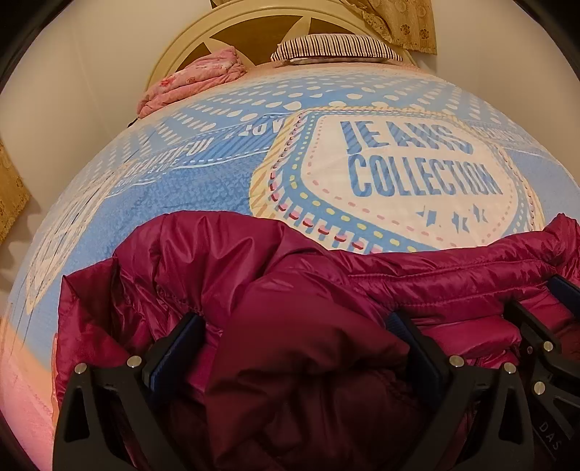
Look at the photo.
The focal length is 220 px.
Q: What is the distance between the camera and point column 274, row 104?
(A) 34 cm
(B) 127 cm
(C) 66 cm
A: (A)
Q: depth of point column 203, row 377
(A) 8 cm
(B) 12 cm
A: (A)
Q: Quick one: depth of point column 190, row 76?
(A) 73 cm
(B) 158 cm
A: (A)
